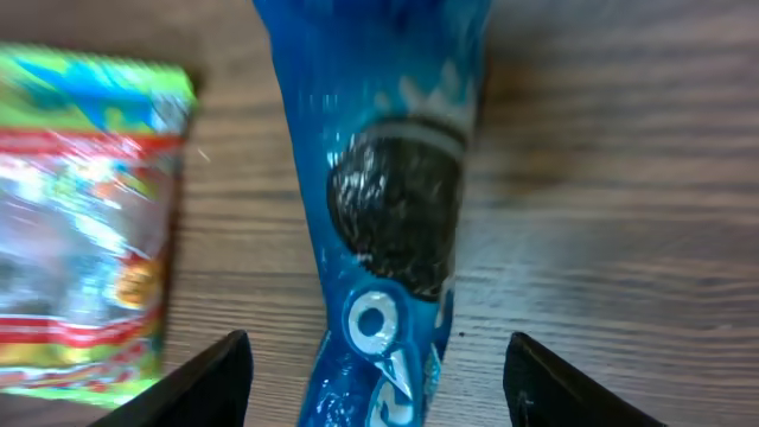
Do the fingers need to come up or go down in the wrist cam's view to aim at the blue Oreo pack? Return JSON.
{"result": "up"}
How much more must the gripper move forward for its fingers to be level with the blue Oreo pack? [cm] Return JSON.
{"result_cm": 0.6}
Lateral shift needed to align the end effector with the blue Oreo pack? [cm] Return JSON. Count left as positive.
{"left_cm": -0.3}
